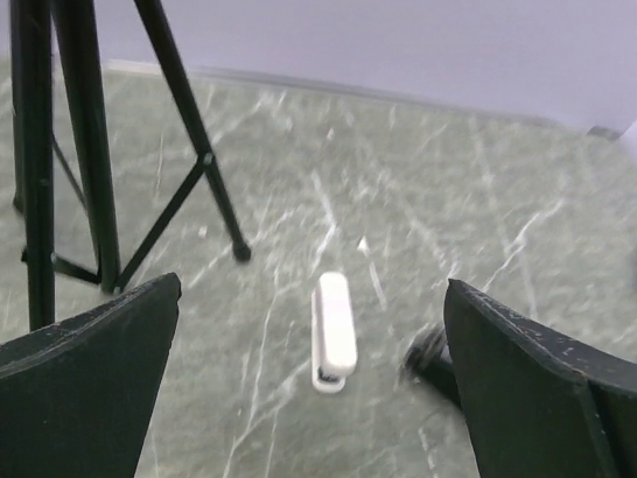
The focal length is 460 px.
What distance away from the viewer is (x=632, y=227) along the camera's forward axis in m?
0.69

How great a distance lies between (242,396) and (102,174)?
207mm

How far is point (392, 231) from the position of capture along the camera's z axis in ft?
1.80

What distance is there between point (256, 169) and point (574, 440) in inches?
20.19

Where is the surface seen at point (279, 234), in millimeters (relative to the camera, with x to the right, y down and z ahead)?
(-42, -5, 501)

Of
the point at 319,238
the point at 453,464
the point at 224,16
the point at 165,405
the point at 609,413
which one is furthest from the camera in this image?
the point at 224,16

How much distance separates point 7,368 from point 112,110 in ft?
1.81

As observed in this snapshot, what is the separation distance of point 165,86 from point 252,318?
0.36 metres

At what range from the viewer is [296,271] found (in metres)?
0.48

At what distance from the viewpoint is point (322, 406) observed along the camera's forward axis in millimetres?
392

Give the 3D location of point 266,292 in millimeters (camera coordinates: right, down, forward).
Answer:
(-51, 52, 450)

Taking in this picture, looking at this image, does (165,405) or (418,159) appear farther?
(418,159)

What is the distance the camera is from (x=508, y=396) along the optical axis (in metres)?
0.10

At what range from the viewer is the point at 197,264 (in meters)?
0.45

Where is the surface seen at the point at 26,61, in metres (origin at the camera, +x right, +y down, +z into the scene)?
(-0.126, -0.076, 0.196)

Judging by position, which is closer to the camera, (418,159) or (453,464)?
(453,464)

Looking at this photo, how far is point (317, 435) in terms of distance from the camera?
37.6 cm

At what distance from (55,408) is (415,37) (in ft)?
2.36

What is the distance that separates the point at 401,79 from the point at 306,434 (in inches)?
22.91

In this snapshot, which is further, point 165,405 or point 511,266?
point 511,266

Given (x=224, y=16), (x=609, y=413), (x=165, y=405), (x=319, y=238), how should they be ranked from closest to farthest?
(x=609, y=413) < (x=165, y=405) < (x=319, y=238) < (x=224, y=16)

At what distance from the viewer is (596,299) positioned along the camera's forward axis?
0.57 metres

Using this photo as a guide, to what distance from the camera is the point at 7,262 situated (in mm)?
402
